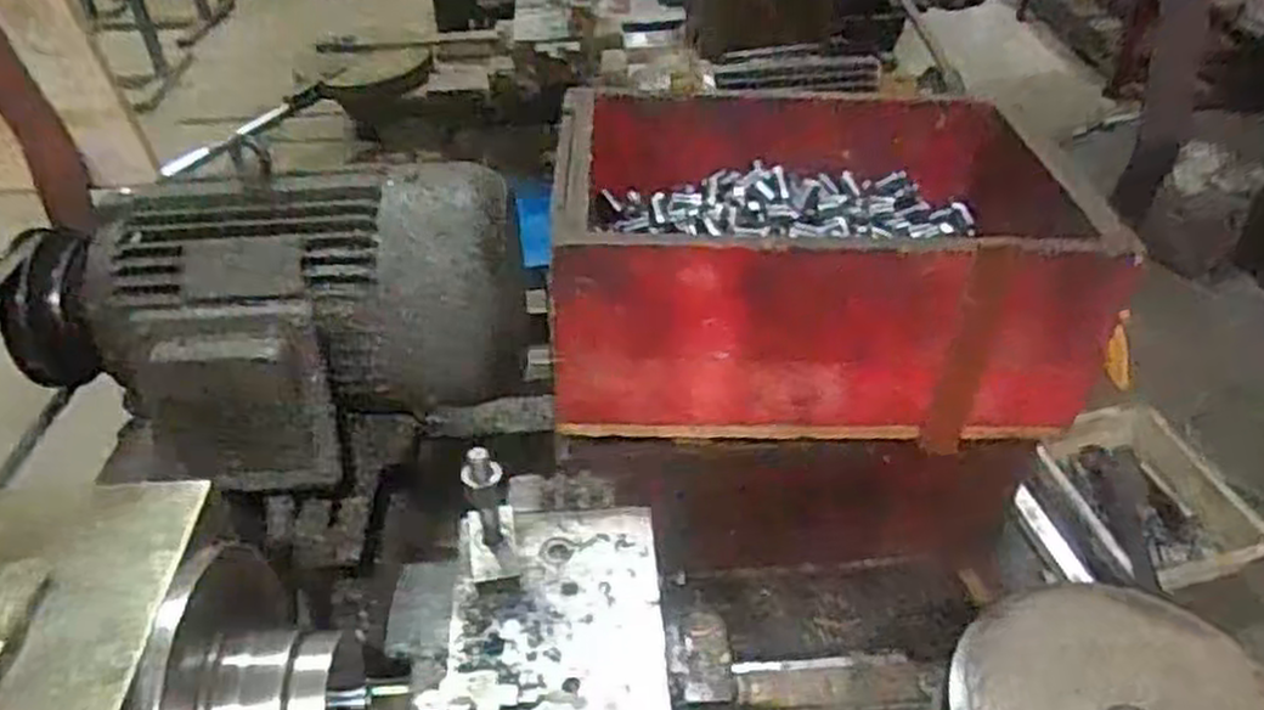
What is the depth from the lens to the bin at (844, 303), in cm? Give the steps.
Edges: (553, 256), (1140, 274)
Actual size across the line of sight: about 42.2 cm
Apparent size = sqrt((1140 - 553)^2 + (274 - 256)^2) = 587 px
Focal length: about 930 px
Distance from the camera = focal length * actual size / apparent size = 930 * 42.2 / 587 = 66.9 cm
